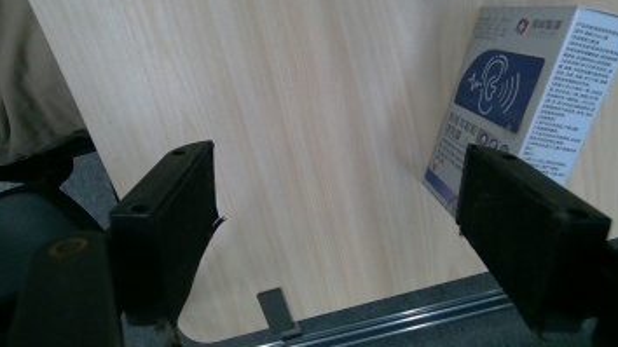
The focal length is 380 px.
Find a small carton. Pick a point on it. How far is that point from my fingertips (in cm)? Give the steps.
Where the fingertips would meet: pixel (329, 159), depth: about 11.2 cm
Small carton: pixel (545, 53), depth: about 19.1 cm
Ahead = object depth - fingertip depth = 19.1 - 11.2 = 7.9 cm
Right of the fingertips: about 11.6 cm
Down from the fingertips: about -4.9 cm
Straight-line distance = sqrt(ahead^2 + right^2 + down^2) = sqrt(7.9^2 + 11.6^2 + (-4.9)^2) = 14.9 cm
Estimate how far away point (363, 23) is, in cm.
25.4
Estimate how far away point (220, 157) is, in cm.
27.6
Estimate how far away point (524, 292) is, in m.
0.075
